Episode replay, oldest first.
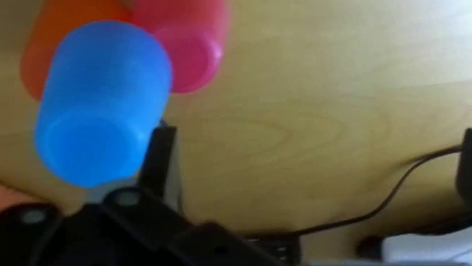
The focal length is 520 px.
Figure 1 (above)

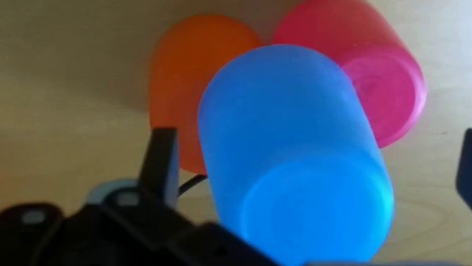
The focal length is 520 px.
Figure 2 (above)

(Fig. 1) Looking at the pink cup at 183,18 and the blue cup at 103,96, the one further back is the pink cup.
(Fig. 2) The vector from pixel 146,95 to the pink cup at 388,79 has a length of 15 centimeters.
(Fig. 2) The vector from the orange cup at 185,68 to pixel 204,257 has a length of 17 centimeters.
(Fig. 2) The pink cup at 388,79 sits 24 centimeters from the camera.
